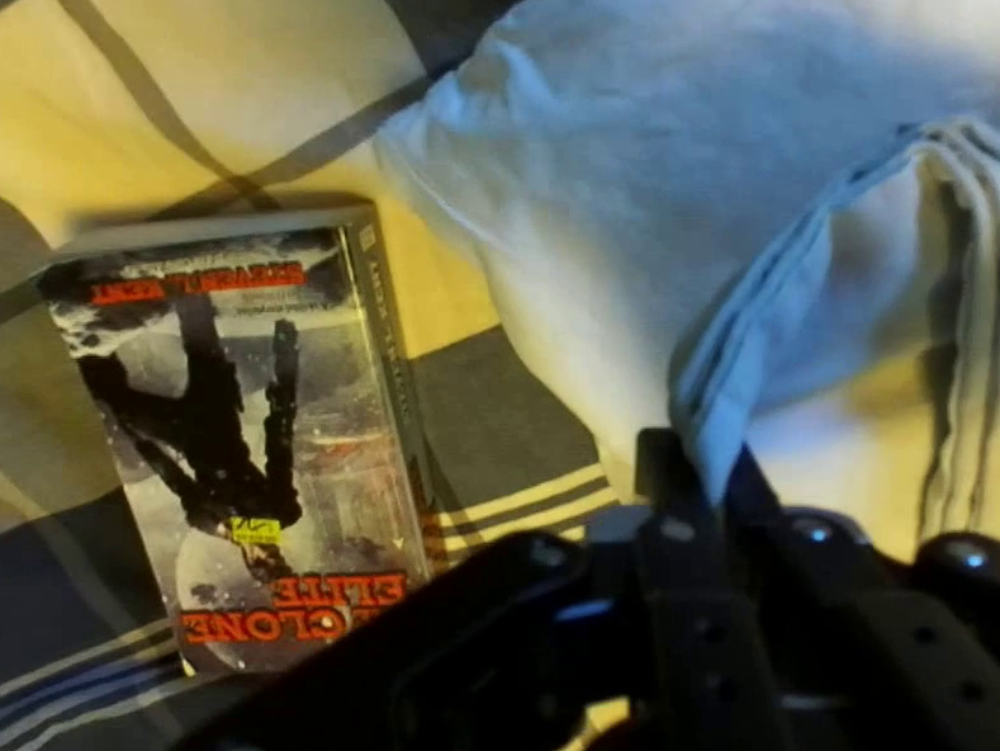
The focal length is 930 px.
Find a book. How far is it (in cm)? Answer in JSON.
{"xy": [223, 315], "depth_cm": 30.0}
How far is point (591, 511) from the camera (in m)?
0.335
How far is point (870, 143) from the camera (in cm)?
22.0
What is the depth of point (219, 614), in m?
0.355
